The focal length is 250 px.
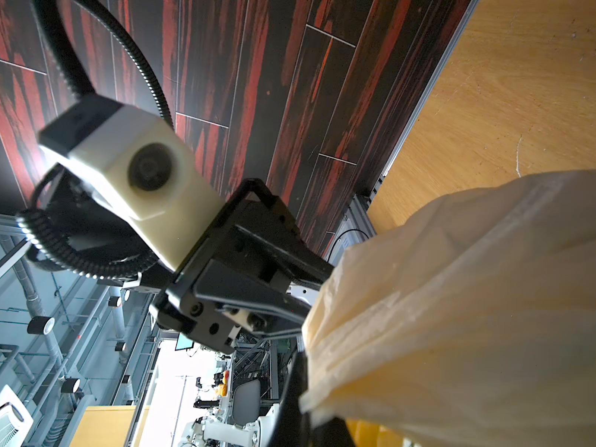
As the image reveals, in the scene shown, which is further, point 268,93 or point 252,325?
point 268,93

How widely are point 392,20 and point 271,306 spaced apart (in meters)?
0.588

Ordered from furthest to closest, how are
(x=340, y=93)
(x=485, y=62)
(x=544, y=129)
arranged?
(x=340, y=93)
(x=485, y=62)
(x=544, y=129)

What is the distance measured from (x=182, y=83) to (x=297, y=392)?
59.6cm

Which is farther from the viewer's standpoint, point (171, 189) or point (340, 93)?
point (340, 93)

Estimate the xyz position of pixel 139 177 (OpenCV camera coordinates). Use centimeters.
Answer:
(-6.5, -1.8, 10.3)

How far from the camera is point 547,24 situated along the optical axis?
12.22 inches

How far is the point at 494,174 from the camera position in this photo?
34.7 centimetres

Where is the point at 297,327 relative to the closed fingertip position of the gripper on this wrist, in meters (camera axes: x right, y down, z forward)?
(-0.007, 0.005, 0.048)

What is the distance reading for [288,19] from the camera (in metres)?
0.475

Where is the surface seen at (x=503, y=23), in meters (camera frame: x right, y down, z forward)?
(0.310, -0.281, 0.369)

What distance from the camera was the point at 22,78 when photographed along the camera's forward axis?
500 millimetres

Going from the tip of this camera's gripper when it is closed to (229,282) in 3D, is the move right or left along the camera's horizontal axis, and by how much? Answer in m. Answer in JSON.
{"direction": "left", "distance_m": 0.043}

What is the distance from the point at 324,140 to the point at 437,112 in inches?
9.89

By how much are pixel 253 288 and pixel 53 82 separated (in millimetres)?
670

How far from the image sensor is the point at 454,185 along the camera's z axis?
0.408 meters

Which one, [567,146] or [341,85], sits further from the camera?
[341,85]

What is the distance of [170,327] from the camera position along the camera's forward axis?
14.9 cm

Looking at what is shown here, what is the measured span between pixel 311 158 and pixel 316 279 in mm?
553

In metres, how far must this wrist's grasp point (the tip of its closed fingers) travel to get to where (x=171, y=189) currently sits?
0.096

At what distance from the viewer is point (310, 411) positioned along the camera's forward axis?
0.235ft

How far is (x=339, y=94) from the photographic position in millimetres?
566

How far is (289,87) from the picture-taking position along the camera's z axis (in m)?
0.546

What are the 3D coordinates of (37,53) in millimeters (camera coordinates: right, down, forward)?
(-493, -301, 479)

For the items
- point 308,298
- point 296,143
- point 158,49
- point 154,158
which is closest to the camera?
point 154,158

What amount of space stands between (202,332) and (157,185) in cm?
8.7
